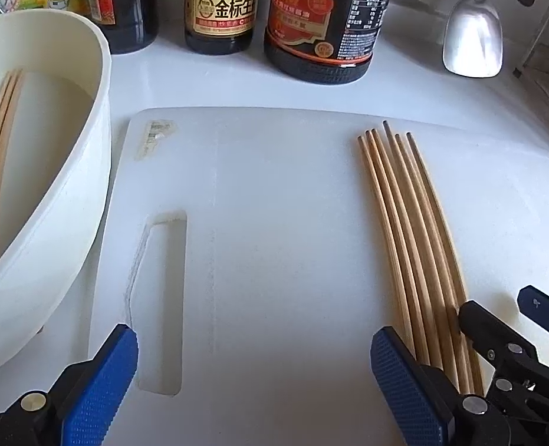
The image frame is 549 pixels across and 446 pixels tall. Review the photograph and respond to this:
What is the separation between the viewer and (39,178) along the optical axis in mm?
179

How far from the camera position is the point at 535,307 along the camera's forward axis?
171mm

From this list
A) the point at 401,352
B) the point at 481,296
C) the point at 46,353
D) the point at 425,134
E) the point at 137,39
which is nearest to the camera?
the point at 401,352

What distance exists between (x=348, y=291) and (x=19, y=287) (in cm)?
15.1

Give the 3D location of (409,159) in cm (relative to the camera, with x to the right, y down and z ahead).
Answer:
(9.2, -4.4, 23.2)

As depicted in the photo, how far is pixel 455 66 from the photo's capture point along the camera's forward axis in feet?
1.096

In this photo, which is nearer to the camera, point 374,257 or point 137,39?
point 374,257

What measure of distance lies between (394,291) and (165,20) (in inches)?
13.64

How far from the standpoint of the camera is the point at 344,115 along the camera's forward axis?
0.253 m

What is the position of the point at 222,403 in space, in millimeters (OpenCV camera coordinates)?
(-22, 79, 144)

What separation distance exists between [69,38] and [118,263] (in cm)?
16.4

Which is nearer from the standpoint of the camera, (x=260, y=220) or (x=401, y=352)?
(x=401, y=352)

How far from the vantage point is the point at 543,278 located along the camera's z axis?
7.99 inches

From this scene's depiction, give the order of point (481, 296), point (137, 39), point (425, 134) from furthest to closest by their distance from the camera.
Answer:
point (137, 39) → point (425, 134) → point (481, 296)

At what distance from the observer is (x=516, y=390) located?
0.099 metres

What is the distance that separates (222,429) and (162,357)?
0.043 metres

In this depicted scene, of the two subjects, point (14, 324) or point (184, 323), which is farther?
point (184, 323)

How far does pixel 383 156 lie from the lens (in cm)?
23.0

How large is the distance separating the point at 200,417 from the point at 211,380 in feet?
0.059

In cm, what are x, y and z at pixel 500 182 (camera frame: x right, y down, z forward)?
(17.9, -3.3, 24.5)

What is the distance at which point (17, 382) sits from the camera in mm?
137

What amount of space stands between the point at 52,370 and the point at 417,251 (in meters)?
0.206

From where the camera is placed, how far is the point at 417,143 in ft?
0.817
